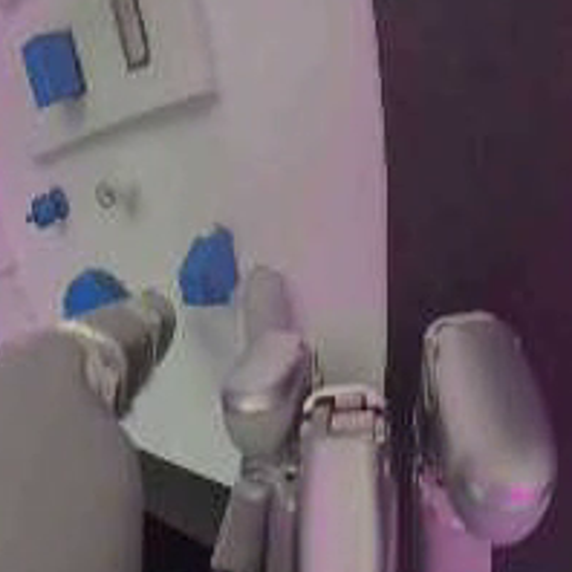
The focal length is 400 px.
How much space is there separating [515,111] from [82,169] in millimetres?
172

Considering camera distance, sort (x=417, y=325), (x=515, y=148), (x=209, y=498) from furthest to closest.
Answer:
1. (x=209, y=498)
2. (x=417, y=325)
3. (x=515, y=148)

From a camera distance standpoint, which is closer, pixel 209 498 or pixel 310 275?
pixel 310 275

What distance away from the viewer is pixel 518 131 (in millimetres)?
98

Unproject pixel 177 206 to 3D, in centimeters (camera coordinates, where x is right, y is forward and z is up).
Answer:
(-4.2, 15.3, 2.6)

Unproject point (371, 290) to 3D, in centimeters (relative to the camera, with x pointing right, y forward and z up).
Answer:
(2.8, 13.2, -0.1)

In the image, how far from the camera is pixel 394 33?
0.10 meters

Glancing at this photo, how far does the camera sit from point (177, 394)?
0.20 m

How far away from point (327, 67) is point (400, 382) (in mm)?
87

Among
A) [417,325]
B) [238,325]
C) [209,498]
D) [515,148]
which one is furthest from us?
[209,498]

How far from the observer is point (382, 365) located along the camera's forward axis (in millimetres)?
139

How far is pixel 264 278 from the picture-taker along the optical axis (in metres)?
0.13

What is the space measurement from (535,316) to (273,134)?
0.09 metres

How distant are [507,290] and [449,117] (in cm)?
4.4

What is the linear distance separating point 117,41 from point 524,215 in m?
0.14

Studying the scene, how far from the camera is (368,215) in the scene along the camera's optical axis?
12.4 centimetres

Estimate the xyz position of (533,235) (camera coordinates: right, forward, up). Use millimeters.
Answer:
(72, 105, 14)

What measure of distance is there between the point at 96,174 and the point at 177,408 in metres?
0.11

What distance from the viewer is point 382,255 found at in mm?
127

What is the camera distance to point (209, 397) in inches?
7.34

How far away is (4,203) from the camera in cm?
20.5

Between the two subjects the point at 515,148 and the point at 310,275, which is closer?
the point at 515,148

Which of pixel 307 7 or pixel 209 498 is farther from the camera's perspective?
pixel 209 498
